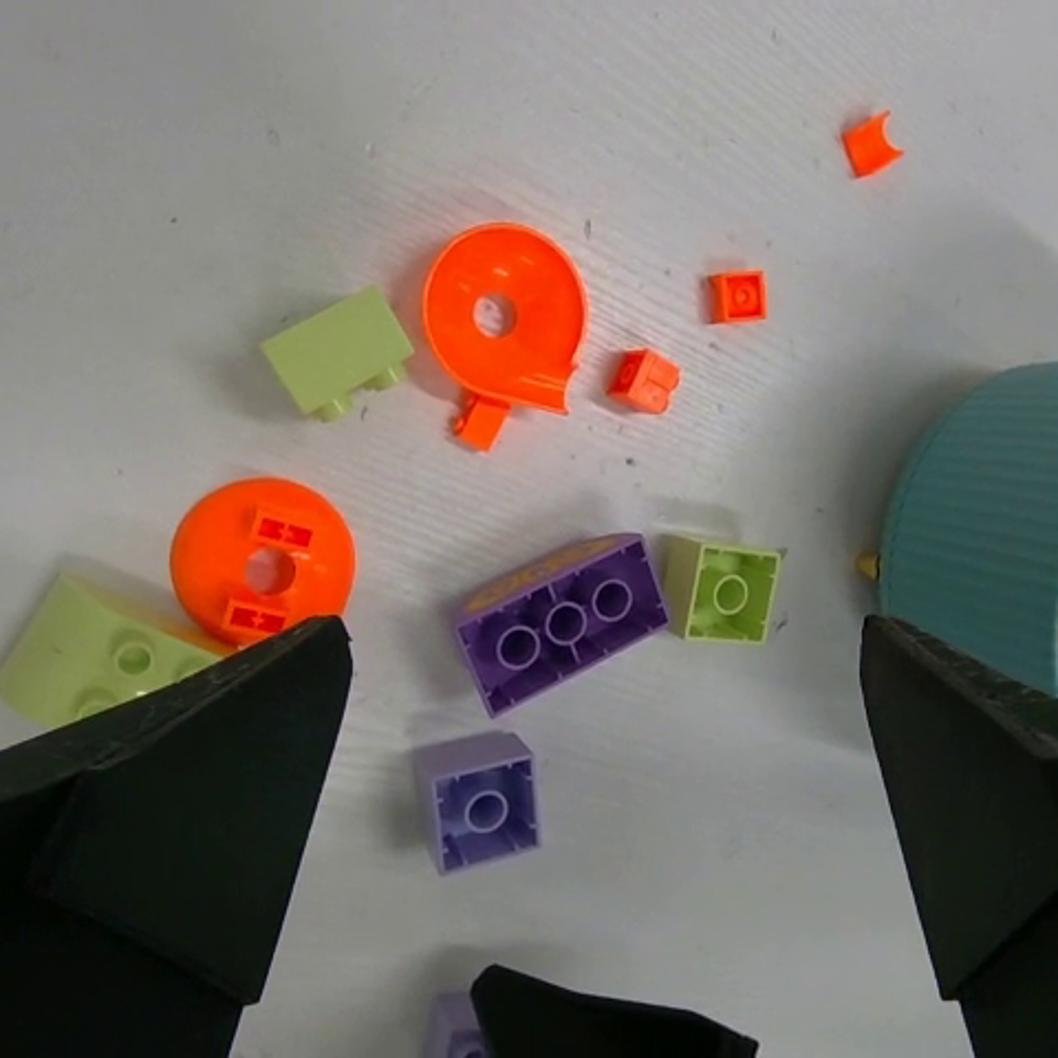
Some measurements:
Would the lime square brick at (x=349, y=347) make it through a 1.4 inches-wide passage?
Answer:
yes
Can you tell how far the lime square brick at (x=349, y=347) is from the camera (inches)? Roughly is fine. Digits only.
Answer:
8
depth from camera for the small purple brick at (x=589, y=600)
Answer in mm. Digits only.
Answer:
259
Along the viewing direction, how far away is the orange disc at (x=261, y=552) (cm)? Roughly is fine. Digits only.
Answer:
23
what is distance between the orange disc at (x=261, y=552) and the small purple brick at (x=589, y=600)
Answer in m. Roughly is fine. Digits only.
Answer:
0.09
